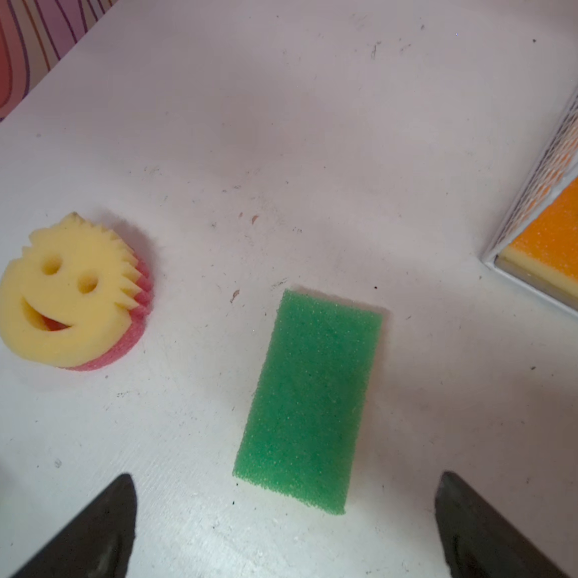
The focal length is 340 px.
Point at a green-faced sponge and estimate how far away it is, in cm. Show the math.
Location: (309, 401)
Edge pixels: (257, 387), (362, 412)
Size in pixels = sqrt((362 - 257)^2 + (412 - 387)^2) = 108 px
True size ≈ 6.7 cm
Depth = focal length * true size / size in pixels = 340 * 6.7 / 108 = 21.1 cm
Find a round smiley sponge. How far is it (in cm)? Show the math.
Location: (73, 291)
Edge pixels: (8, 266), (130, 325)
Size in pixels = sqrt((130 - 8)^2 + (325 - 266)^2) = 136 px
True size ≈ 10.2 cm
Depth = focal length * true size / size in pixels = 340 * 10.2 / 136 = 25.5 cm
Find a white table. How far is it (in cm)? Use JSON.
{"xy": [339, 131], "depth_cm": 29.6}
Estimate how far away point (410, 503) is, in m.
0.204
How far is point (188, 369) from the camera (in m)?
0.246
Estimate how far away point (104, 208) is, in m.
0.302
